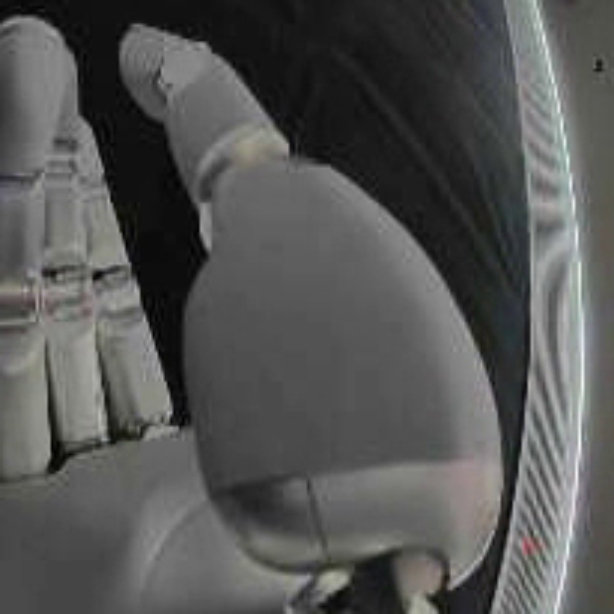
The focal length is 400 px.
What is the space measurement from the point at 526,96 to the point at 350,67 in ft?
5.91

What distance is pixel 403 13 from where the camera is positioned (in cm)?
144.8

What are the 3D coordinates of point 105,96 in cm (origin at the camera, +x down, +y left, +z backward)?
(-31.8, 37.4, -65.0)

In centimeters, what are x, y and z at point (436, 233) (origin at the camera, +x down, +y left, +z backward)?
(-18.9, -46.5, -142.7)

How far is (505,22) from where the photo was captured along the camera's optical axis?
2.48m

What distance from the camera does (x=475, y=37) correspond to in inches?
77.50

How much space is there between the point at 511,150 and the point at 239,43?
5.834ft

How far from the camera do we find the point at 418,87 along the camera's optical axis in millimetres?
1447

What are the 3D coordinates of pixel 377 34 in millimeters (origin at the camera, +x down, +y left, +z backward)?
(-736, -284, -1291)

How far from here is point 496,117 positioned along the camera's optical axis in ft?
6.55

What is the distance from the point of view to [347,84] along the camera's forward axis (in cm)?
114.8

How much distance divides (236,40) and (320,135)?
303mm

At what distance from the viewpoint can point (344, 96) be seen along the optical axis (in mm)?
1132

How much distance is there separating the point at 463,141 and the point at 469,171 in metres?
0.10

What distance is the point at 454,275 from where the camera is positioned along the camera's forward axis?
58.46 inches

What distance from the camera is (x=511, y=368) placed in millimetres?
1839
